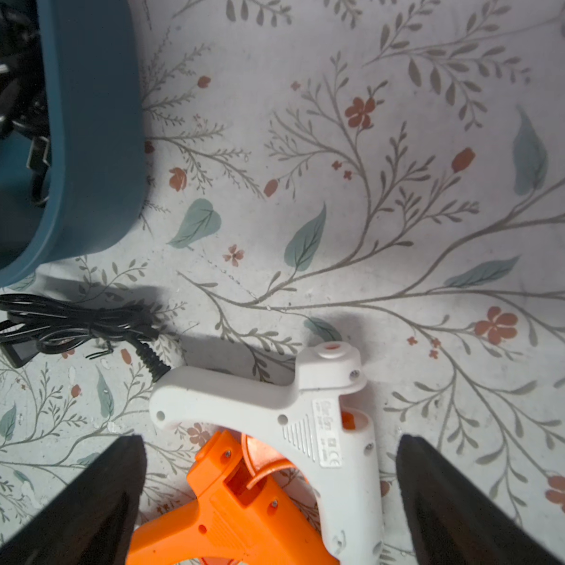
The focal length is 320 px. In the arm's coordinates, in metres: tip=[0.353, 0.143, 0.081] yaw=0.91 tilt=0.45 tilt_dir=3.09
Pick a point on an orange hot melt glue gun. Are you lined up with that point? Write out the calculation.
Orange hot melt glue gun: pixel (243, 522)
Spot straight below the gripper: (301, 385)
Gap right in the picture: about -0.030 m
Gap up in the picture: about -0.071 m
Picture right, in the arm's axes = (cos(yaw), sin(yaw)) = (cos(0.91), sin(0.91)) = (0.614, 0.790)
Picture up, in the arm's axes = (-sin(yaw), cos(yaw)) = (-0.790, 0.614)
Move = gap right * picture right + gap up * picture up = -0.030 * (0.614, 0.790) + (-0.071) * (-0.790, 0.614) = (0.038, -0.067) m
Goal = tip + move = (0.353, 0.143) + (0.038, -0.067) = (0.391, 0.076) m
Length of the move = sqrt(0.038^2 + (-0.067)^2) = 0.077 m
Lined up (within 0.02 m)? 0.077 >= 0.02, so no
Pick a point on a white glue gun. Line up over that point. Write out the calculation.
White glue gun: pixel (322, 434)
Spot straight below the gripper: (301, 385)
Gap right in the picture: about 0.010 m
Gap up in the picture: about -0.020 m
Picture right, in the arm's axes = (cos(yaw), sin(yaw)) = (cos(0.91), sin(0.91)) = (0.614, 0.790)
Picture up, in the arm's axes = (-sin(yaw), cos(yaw)) = (-0.790, 0.614)
Move = gap right * picture right + gap up * picture up = 0.010 * (0.614, 0.790) + (-0.020) * (-0.790, 0.614) = (0.022, -0.004) m
Goal = tip + move = (0.353, 0.143) + (0.022, -0.004) = (0.375, 0.139) m
Length of the move = sqrt(0.022^2 + (-0.004)^2) = 0.022 m
Lined up before the move (within 0.02 m)? 0.022 >= 0.02, so no
